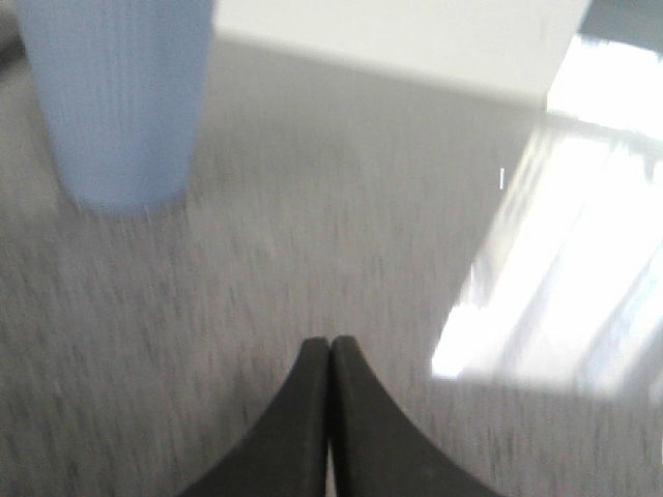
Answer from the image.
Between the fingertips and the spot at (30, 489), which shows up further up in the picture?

the fingertips

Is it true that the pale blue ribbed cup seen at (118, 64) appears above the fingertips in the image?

yes

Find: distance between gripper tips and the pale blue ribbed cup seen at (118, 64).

0.142 metres

